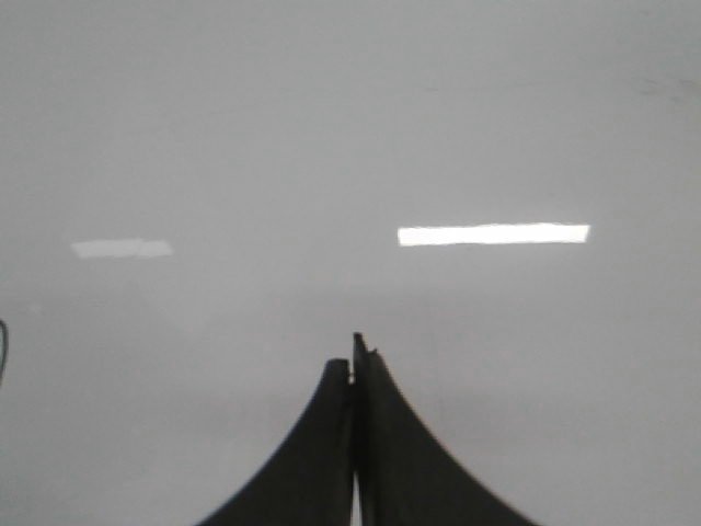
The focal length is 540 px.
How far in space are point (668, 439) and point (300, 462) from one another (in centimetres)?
30.7

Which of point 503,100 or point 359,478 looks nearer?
point 359,478

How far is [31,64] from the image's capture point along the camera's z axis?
1.272 ft

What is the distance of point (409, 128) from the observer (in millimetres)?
337

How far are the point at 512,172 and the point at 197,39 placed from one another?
22.4 centimetres

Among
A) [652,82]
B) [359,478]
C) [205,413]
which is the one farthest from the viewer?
[205,413]

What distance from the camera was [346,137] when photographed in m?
0.343

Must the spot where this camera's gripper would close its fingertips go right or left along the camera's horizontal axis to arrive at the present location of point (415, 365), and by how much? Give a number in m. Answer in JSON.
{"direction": "right", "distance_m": 0.039}

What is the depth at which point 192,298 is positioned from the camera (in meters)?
0.356

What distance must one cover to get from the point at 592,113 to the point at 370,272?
161 mm

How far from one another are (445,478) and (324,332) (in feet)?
0.890

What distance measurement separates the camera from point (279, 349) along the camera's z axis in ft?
1.130

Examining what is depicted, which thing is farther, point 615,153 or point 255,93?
point 255,93

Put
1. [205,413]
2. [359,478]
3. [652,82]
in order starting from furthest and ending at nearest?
1. [205,413]
2. [652,82]
3. [359,478]

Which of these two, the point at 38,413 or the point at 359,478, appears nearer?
the point at 359,478

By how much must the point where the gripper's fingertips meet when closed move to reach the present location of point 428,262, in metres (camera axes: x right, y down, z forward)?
(0.047, -0.025, 0.214)

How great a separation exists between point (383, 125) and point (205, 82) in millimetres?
124

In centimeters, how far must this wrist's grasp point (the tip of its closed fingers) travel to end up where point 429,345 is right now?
21.9

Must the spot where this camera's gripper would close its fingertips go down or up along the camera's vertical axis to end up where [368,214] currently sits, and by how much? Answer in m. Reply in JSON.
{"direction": "up", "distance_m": 0.055}

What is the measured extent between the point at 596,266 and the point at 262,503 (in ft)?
0.968

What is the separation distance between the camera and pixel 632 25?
31.9 cm

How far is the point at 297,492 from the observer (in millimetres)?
68

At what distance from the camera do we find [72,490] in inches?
14.46

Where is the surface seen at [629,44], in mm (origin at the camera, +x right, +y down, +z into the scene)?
(165, -120, 318)

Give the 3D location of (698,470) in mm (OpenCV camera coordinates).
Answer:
(196, 123, 303)

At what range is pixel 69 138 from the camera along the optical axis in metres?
0.381

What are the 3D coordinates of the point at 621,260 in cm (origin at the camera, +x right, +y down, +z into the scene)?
(15.9, 0.6, 31.4)
